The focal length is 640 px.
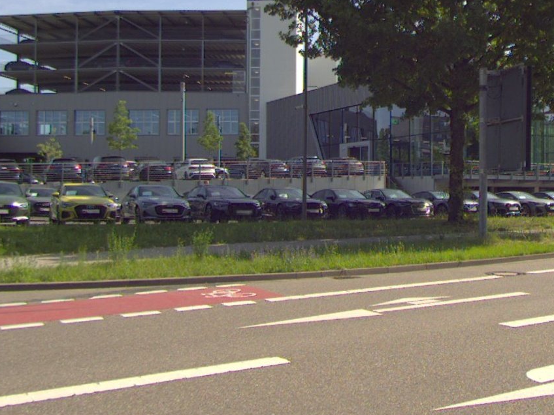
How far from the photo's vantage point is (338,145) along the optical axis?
205 ft

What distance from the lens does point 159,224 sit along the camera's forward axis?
1946 cm

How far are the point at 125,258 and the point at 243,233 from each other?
6.28m

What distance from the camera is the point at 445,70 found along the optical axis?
21.5m

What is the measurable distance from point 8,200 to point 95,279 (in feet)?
32.8

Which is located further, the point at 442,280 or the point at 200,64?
the point at 200,64

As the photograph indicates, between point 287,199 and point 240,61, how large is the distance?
2258 inches

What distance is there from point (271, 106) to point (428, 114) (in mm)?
52860

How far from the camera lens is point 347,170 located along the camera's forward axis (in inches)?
1687

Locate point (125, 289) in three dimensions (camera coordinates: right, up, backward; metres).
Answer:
(-2.41, -1.25, -10.68)

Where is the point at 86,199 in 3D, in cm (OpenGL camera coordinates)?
(-599, 26, -2107)

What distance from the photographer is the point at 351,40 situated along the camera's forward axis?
18.4 meters

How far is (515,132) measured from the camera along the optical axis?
53.8ft

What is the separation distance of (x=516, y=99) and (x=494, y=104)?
41.8 inches

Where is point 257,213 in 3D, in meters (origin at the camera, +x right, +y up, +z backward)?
(-0.62, -0.20, -21.78)

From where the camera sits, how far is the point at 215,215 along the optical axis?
2094cm

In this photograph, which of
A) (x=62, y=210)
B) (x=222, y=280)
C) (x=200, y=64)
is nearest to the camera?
(x=222, y=280)

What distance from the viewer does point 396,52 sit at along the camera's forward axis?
71.9 ft

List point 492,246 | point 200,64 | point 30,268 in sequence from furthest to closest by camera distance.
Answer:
point 200,64 → point 492,246 → point 30,268

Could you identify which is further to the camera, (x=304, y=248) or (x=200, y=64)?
(x=200, y=64)

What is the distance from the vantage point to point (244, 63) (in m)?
78.7

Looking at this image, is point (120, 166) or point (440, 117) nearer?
point (440, 117)

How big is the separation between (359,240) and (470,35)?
7530mm
